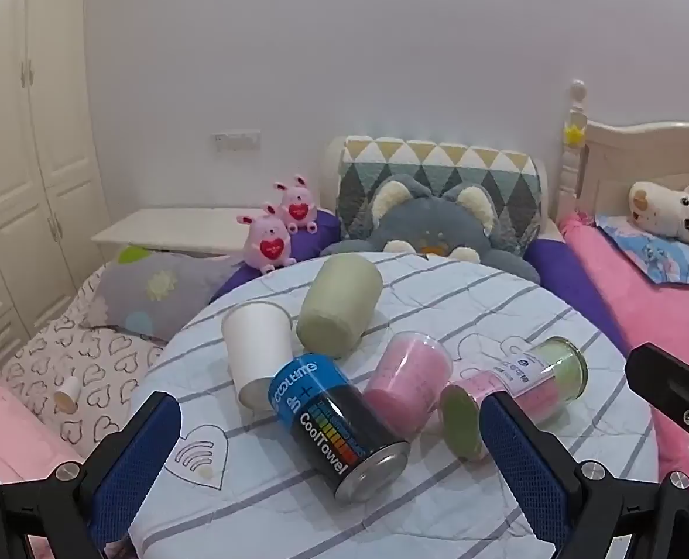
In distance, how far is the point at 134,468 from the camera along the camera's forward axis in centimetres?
7.1

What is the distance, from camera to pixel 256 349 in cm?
30.0

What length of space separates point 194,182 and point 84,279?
2.880ft

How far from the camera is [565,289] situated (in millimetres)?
754

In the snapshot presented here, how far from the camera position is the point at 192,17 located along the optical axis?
110.6 centimetres

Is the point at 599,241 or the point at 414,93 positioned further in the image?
the point at 414,93

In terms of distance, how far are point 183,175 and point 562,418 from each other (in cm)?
168.2

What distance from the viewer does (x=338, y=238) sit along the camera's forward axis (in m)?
1.123

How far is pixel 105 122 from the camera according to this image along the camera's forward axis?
145.0 cm

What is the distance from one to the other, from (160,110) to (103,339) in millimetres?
1042

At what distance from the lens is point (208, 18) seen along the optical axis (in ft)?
3.613

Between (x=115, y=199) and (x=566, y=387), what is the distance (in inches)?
83.31

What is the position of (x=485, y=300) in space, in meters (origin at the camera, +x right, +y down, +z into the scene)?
(0.190, 0.028, 0.459)

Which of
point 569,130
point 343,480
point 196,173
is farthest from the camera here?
point 196,173

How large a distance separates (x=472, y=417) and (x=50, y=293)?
1.975 meters

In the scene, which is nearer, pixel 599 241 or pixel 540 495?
pixel 540 495

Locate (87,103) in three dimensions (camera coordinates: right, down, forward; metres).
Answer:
(-1.362, -0.966, 1.400)

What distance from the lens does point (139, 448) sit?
0.248 ft

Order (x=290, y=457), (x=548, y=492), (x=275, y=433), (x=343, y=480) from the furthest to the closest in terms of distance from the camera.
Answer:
(x=275, y=433) → (x=290, y=457) → (x=343, y=480) → (x=548, y=492)

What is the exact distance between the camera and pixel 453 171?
1.068 m

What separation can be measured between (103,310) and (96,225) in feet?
2.976

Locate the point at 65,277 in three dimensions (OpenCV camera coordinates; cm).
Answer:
(-146.6, -2.3, 148.9)
